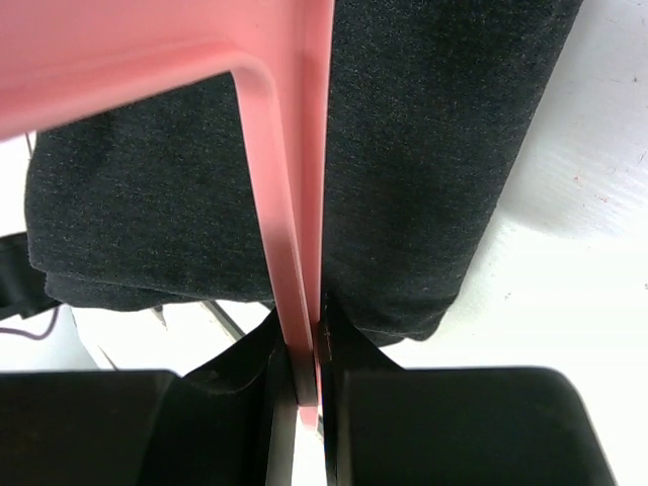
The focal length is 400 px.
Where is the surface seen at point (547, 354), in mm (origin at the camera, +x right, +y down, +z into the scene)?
(94, 46, 168)

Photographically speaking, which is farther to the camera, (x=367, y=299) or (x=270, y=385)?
(x=367, y=299)

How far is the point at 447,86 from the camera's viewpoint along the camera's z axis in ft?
0.421

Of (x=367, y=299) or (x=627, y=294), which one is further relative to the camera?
(x=367, y=299)

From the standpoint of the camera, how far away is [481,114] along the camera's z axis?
0.132 metres

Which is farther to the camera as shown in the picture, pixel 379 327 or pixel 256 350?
pixel 379 327

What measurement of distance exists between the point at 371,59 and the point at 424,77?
18 mm

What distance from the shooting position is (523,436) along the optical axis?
3.0 cm

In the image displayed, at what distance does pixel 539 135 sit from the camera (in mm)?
141

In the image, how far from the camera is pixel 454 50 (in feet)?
0.403

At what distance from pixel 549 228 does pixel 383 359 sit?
0.341 ft

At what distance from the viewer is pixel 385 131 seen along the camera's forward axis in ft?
0.455

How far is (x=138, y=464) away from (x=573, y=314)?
16.7 cm

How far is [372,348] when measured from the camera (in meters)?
0.088

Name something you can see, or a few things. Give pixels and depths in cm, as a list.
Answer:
- trousers (425, 152): 14.0 cm

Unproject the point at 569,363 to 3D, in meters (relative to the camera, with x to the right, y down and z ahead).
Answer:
(0.100, 0.048, 0.162)

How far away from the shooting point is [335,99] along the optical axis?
0.455 feet

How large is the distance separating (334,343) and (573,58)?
0.118 meters
